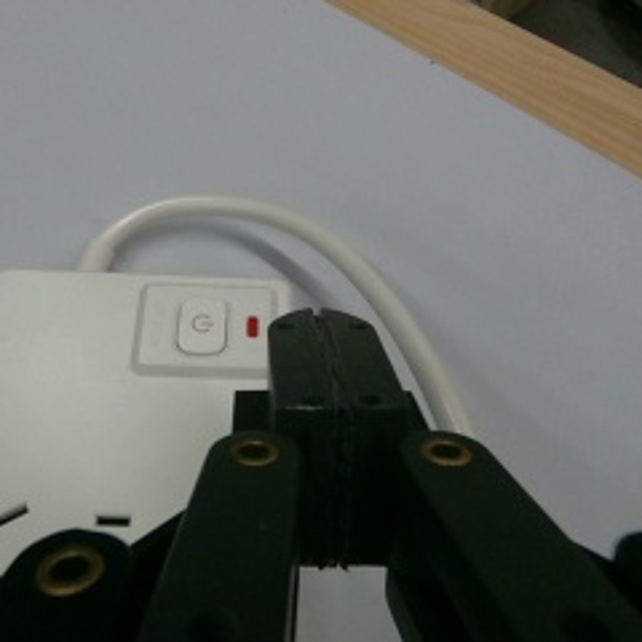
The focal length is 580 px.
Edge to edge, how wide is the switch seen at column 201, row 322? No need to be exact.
13 mm.
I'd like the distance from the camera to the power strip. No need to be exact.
154 mm.
